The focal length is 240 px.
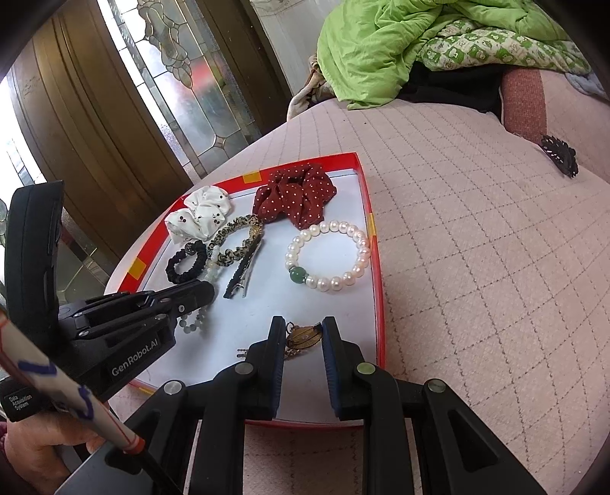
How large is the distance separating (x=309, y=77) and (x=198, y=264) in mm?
664

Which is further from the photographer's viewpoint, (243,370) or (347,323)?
(347,323)

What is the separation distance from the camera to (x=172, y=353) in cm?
16.5

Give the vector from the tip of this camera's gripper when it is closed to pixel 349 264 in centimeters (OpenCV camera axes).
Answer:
(3.5, -3.6, 4.3)

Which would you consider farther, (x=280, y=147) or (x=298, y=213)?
(x=280, y=147)

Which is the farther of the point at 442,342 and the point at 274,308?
the point at 274,308

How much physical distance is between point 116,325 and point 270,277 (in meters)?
0.120

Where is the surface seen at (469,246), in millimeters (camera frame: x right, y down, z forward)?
(136, -13, 153)

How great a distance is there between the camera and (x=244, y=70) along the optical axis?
0.693 m

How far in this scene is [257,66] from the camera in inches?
28.19

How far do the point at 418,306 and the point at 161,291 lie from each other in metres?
0.183

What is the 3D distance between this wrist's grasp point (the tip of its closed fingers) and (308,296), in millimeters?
36

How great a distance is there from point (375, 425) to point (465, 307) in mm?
116

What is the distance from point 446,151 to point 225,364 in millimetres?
355

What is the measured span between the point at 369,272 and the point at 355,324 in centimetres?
4.1

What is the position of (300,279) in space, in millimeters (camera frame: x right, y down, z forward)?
(0, 12, 169)

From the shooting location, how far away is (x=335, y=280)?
0.159 m

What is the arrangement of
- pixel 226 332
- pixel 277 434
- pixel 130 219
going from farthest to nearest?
1. pixel 130 219
2. pixel 226 332
3. pixel 277 434

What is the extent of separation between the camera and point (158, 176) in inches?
26.08

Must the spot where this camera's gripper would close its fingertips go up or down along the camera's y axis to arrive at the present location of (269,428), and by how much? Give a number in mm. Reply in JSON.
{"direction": "down", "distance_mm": 60}

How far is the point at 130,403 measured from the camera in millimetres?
150

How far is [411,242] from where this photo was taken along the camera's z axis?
17.5 centimetres

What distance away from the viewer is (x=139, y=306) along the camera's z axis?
0.138 m

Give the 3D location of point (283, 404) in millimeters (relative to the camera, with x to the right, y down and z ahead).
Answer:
(-10, 83, 119)

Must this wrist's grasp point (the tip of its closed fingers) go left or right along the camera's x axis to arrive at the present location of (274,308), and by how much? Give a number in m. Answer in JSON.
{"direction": "left", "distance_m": 0.020}

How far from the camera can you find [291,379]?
0.419 feet

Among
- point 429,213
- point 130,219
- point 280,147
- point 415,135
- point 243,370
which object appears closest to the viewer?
point 243,370
